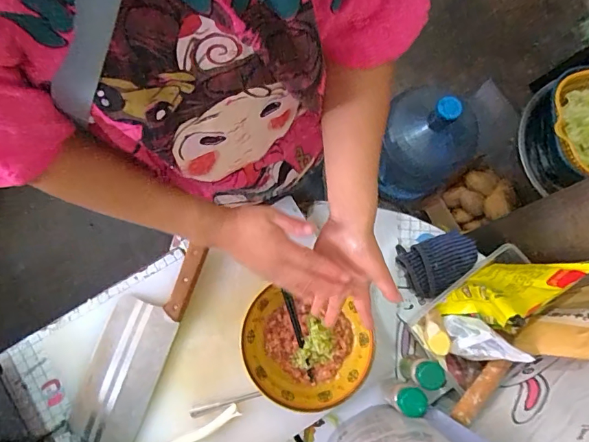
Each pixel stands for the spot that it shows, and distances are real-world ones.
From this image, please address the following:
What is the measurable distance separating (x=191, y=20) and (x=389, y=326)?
0.55 metres

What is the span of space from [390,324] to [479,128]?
2.205ft

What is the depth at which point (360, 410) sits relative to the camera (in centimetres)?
66.5

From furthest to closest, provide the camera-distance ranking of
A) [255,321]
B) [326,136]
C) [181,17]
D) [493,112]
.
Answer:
[493,112], [255,321], [326,136], [181,17]

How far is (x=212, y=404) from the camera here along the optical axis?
63.4cm

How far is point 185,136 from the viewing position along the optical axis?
0.39 meters

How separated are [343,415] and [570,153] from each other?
2.215 ft

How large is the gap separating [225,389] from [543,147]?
2.868 feet

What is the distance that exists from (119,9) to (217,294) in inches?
18.58

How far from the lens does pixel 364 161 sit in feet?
1.49

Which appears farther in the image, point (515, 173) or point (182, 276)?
point (515, 173)

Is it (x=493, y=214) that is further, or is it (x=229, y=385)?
(x=493, y=214)

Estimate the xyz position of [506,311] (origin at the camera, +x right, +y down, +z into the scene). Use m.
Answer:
(0.258, 0.111, 0.523)

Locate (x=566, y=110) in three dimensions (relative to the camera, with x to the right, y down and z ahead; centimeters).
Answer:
(58.5, -23.9, 92.6)

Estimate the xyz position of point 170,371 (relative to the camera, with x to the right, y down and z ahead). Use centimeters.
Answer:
(-18.5, 22.5, 64.2)

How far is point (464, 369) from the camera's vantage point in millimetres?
653

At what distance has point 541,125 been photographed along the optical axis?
989mm

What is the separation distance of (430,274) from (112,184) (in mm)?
482

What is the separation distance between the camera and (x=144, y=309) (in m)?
0.66

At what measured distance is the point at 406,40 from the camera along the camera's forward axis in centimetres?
38.7

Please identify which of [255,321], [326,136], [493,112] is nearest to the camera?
[326,136]

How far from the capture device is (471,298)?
24.20 inches

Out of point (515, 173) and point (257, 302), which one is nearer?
point (257, 302)
